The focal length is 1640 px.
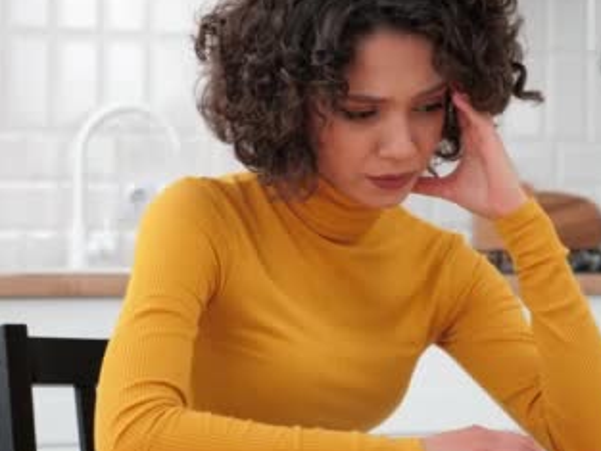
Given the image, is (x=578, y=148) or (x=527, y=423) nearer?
(x=527, y=423)

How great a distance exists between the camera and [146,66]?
384 centimetres

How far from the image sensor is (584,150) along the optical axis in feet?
13.4

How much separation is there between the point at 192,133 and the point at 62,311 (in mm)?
827

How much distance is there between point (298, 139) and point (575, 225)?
7.32 ft

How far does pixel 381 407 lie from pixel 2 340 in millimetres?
462

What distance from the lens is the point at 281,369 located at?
5.82 ft

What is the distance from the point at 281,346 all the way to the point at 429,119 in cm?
29

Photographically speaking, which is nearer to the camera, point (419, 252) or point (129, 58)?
point (419, 252)

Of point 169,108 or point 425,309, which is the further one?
point 169,108

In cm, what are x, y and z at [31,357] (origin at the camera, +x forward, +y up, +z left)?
(166, -13, 27)

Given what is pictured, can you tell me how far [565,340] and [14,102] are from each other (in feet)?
7.25

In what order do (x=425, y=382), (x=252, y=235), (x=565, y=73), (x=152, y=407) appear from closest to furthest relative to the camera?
(x=152, y=407)
(x=252, y=235)
(x=425, y=382)
(x=565, y=73)

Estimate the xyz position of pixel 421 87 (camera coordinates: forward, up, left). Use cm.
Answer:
(171, 14, -13)

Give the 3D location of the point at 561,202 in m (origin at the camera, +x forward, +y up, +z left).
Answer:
(3.94, 0.06, -0.63)

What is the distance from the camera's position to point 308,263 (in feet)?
6.07

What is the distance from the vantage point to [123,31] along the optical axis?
3819mm

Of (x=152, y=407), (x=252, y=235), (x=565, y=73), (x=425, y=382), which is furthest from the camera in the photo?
(x=565, y=73)

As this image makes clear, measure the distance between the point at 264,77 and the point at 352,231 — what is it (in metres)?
0.23

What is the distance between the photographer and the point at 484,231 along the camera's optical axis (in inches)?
149

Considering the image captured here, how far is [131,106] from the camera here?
146 inches

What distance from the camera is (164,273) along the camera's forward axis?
1.66 m

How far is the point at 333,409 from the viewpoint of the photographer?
5.92 ft
